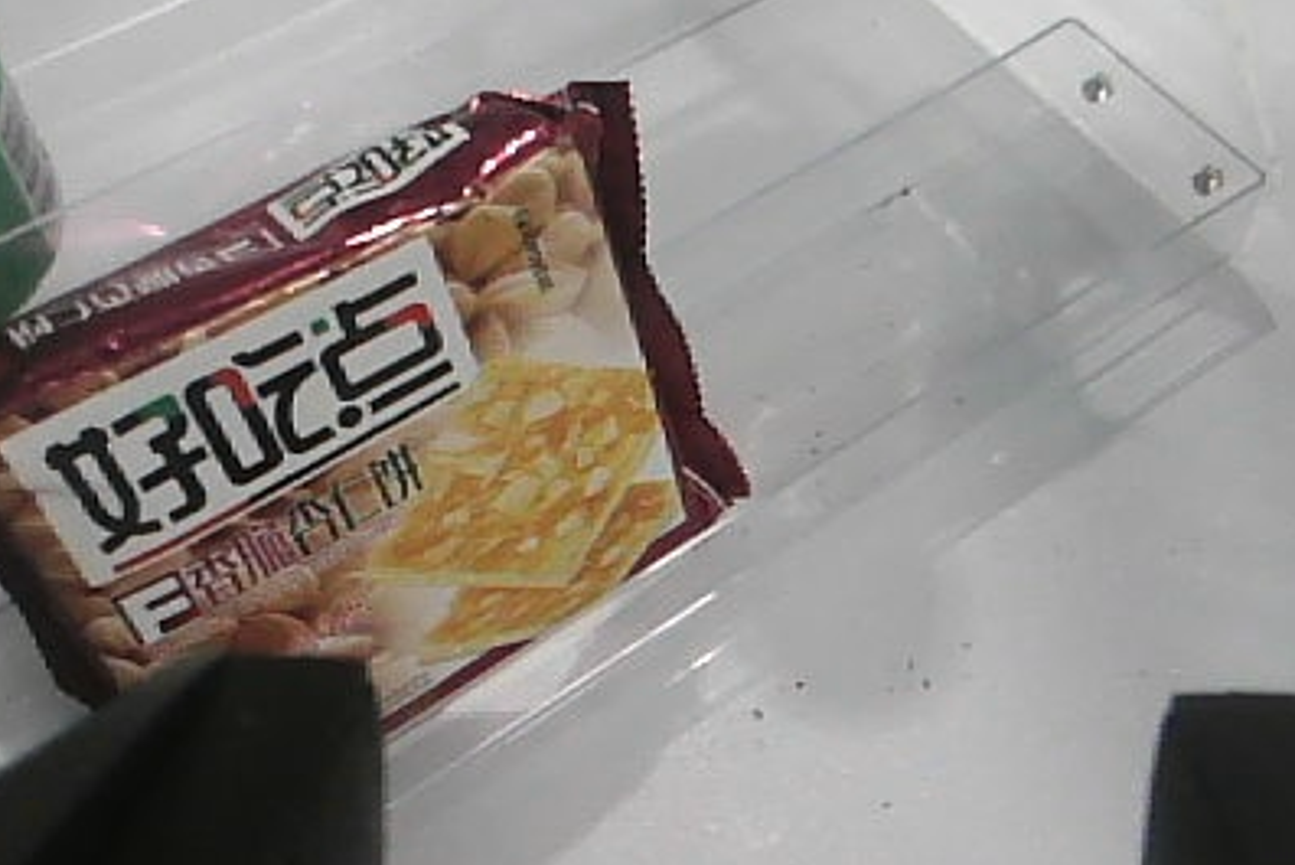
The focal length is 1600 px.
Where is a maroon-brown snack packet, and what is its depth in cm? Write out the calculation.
Pixel: (380, 422)
Endpoints: (24, 611), (662, 298)
Apparent size = √((662 - 24)² + (611 - 298)²) = 711 px
Physical size ≈ 13.6 cm
Distance from the camera = focal length · physical size / apparent size = 1600 · 13.6 / 711 = 30.6 cm
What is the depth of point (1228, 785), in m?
0.099
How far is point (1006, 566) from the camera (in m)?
0.401
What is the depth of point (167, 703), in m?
0.101
